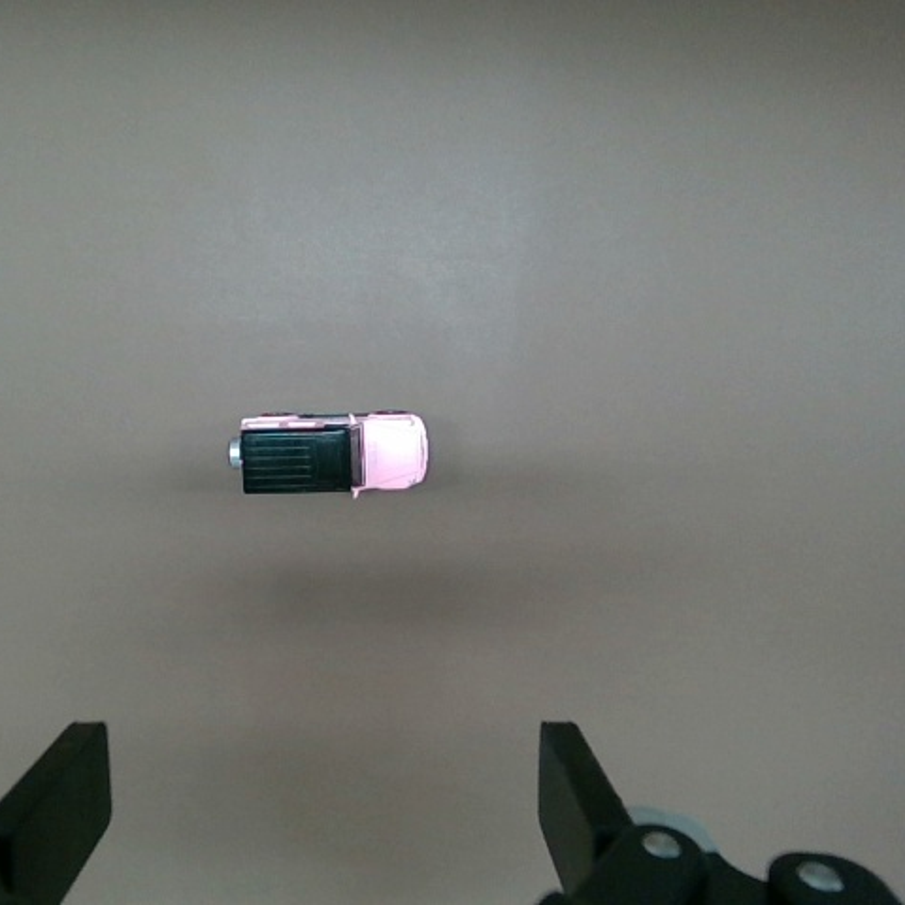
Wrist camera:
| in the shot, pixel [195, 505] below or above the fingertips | Above |
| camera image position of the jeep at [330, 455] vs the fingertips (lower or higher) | Higher |
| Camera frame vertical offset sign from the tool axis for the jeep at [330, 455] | Up |
